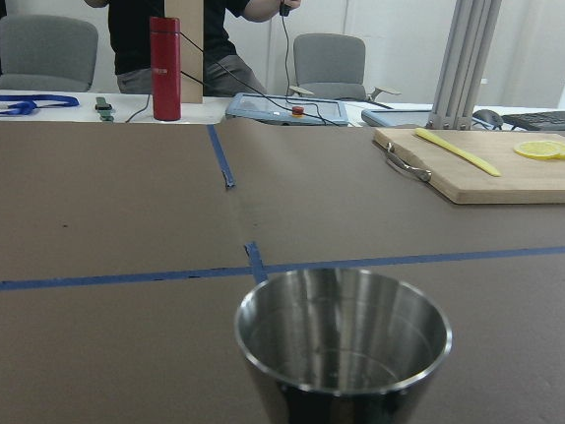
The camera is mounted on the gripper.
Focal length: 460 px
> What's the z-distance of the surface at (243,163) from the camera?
The surface at (243,163) sits about 55 cm away.
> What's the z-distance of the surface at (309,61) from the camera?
The surface at (309,61) sits about 236 cm away.
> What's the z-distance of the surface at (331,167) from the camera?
The surface at (331,167) sits about 56 cm away.
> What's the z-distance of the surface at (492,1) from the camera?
The surface at (492,1) sits about 66 cm away.
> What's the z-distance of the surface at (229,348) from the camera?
The surface at (229,348) sits about 26 cm away.
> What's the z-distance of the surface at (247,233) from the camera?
The surface at (247,233) sits about 39 cm away.
